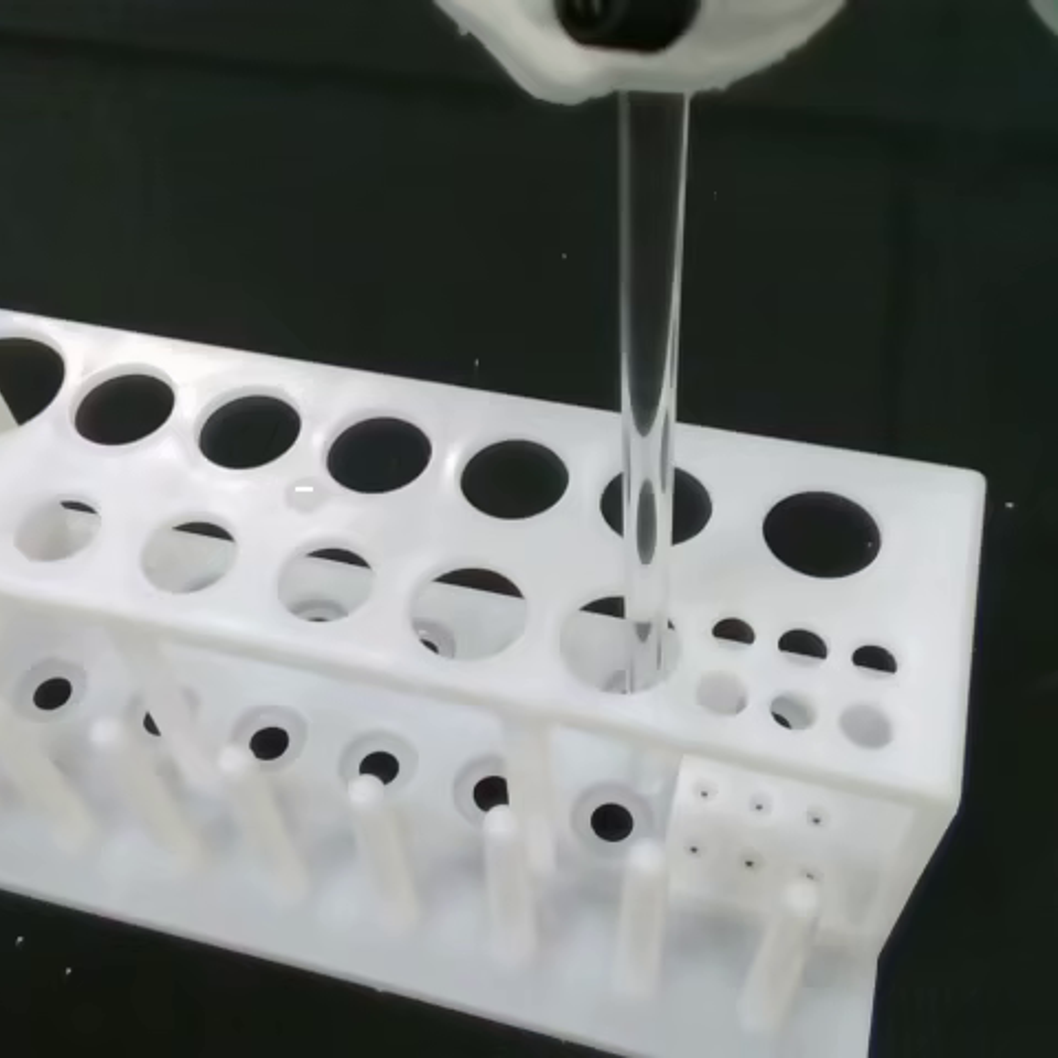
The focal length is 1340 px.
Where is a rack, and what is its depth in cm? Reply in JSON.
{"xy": [411, 664], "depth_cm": 24.1}
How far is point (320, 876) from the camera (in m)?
0.312
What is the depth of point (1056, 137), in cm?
44.4
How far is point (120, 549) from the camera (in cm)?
26.5
